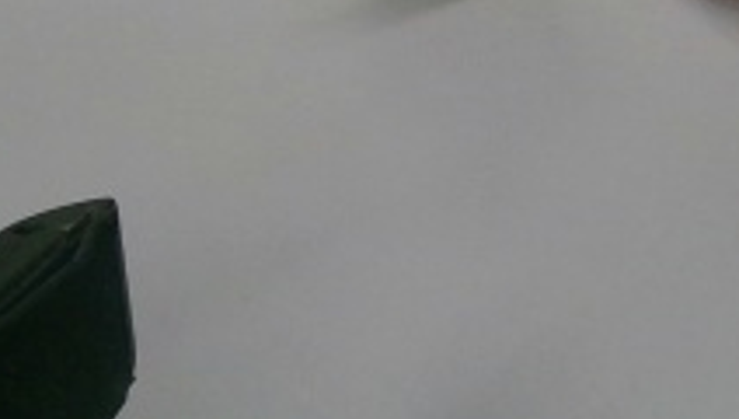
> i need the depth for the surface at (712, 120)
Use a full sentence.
The camera is separated from the surface at (712, 120) by 256 millimetres.
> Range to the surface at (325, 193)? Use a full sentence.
From the viewpoint of this photo, the surface at (325, 193) is 218 millimetres away.
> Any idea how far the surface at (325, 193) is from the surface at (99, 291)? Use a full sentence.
The straight-line distance between the surface at (325, 193) and the surface at (99, 291) is 138 millimetres.
